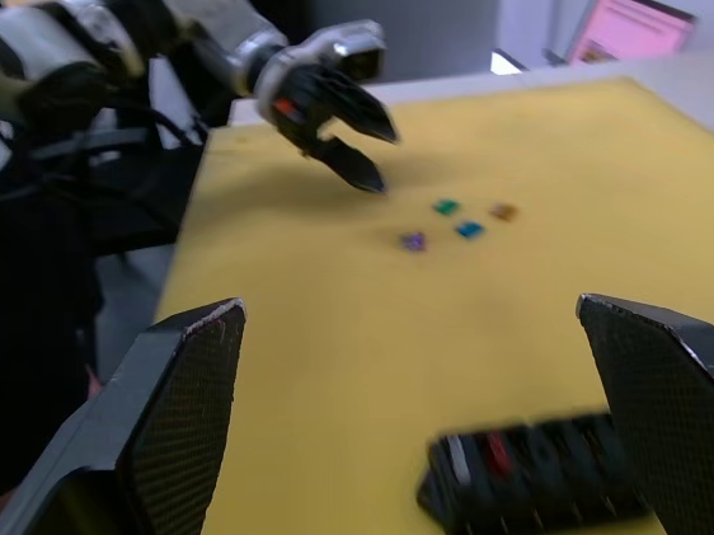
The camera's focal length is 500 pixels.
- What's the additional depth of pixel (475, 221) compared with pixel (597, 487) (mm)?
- 209 mm
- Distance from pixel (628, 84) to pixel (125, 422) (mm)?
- 739 mm
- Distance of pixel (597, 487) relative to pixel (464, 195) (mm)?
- 289 mm
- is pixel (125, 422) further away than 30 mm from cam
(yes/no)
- yes
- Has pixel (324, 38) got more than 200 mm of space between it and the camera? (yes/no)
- yes
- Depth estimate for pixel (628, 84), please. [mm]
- 639 mm
